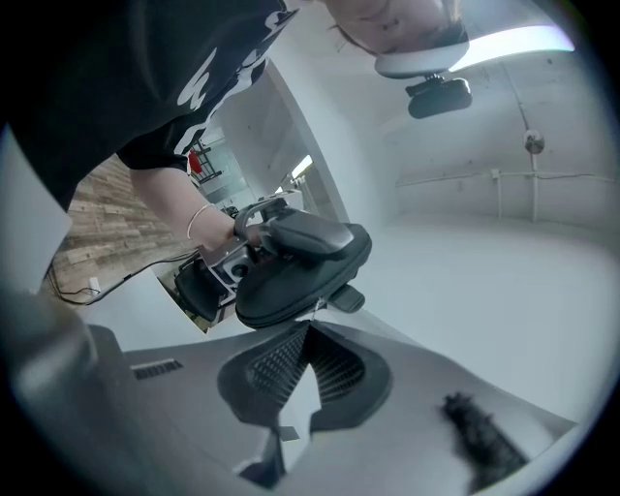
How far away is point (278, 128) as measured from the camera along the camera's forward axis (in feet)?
13.381

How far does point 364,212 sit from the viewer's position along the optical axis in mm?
1776

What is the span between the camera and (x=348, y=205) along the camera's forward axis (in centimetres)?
166.4

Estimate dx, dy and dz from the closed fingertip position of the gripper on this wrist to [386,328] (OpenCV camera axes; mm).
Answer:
(474, 473, 678)

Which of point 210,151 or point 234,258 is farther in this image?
point 210,151

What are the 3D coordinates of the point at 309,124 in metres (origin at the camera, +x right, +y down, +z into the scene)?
(-0.024, -1.352, 1.359)

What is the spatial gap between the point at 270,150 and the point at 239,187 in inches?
88.08

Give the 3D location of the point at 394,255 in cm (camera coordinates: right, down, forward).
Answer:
(80.8, 9.8, 130.6)

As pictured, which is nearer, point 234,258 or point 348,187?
point 234,258

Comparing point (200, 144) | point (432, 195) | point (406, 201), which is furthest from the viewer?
point (200, 144)

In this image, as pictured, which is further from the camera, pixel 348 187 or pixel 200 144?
pixel 200 144

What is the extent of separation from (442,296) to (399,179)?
191.5 centimetres

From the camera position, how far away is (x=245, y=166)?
19.799ft

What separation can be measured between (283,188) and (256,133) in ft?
10.074

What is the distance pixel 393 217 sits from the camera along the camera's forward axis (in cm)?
203.0

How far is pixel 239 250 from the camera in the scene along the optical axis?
5.72 inches

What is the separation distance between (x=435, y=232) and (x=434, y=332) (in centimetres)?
117.5

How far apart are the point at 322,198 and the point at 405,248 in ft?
10.369

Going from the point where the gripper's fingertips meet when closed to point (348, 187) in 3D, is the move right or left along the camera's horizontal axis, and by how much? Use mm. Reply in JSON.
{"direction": "right", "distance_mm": 442}

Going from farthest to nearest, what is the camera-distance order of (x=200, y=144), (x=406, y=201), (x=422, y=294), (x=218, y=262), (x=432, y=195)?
(x=200, y=144), (x=406, y=201), (x=432, y=195), (x=422, y=294), (x=218, y=262)

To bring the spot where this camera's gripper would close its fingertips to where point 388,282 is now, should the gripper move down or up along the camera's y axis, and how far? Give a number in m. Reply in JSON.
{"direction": "down", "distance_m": 0.237}

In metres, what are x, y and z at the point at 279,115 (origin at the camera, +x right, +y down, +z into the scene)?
(-1.008, -4.066, 3.633)

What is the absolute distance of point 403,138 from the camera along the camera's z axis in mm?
1573

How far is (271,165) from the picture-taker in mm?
6172

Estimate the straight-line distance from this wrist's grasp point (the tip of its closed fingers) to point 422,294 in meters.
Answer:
1.032

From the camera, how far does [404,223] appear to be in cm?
180.8

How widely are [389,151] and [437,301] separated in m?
2.197
